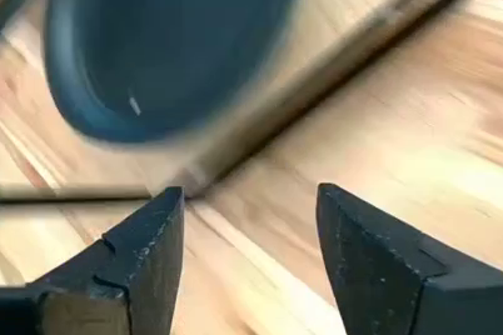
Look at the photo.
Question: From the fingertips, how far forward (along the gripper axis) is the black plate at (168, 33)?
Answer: Roughly 14.7 cm.

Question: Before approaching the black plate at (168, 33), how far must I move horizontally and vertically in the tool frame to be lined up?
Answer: Left 3.9 cm, up 2.7 cm.

